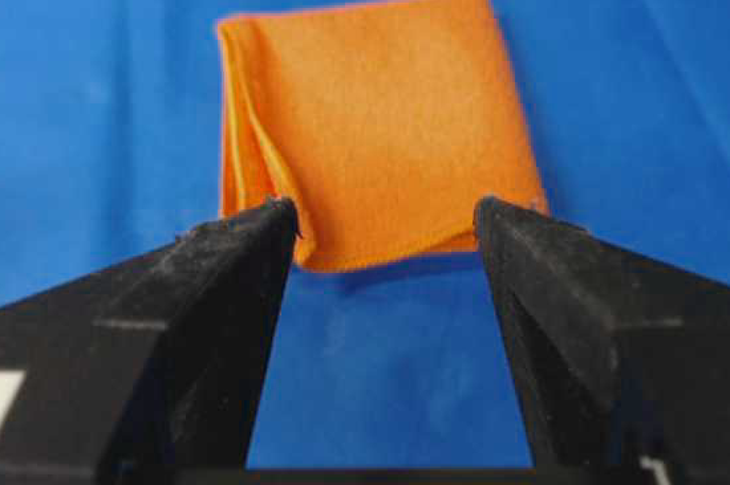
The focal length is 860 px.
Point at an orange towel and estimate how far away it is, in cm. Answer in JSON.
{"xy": [376, 122], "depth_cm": 40.3}
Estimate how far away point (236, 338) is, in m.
0.12
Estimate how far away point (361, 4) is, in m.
0.47
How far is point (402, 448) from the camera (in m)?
0.32
